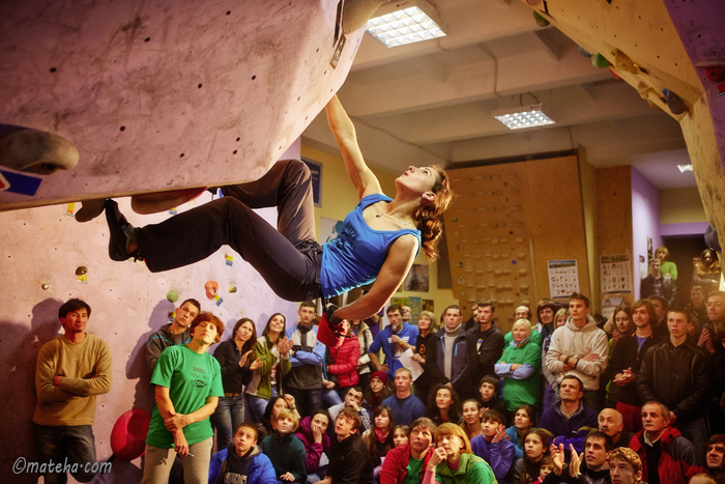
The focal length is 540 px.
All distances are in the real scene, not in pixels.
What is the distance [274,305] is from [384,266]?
14.2 ft

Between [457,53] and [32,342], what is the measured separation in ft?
18.6

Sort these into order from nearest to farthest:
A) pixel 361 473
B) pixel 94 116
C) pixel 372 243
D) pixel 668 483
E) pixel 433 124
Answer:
pixel 94 116, pixel 372 243, pixel 668 483, pixel 361 473, pixel 433 124

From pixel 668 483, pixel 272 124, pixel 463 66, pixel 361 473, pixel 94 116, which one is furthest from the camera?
pixel 463 66

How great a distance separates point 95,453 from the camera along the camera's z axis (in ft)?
14.8

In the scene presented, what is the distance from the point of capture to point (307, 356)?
5.61 metres

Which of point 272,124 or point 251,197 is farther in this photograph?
point 251,197

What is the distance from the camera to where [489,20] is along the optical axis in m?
5.53

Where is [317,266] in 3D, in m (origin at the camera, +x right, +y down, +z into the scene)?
(-0.20, 0.11, 2.38)

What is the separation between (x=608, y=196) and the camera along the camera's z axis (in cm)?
958

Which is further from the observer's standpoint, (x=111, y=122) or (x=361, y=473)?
(x=361, y=473)

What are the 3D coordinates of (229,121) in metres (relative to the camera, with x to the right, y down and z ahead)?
(-0.41, -0.37, 1.66)

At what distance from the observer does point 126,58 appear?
55.9 inches

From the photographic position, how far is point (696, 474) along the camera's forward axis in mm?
3477

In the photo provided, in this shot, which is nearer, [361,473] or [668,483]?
[668,483]

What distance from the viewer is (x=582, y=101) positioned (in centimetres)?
781

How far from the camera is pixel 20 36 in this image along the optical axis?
1255 mm

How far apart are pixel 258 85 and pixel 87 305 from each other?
3.50 meters

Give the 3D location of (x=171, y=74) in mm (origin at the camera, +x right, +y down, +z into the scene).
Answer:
(-533, -468, 1504)

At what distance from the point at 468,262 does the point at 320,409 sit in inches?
214

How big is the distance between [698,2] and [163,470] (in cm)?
432

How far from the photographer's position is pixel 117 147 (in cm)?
149

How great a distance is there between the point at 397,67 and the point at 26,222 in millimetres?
4957
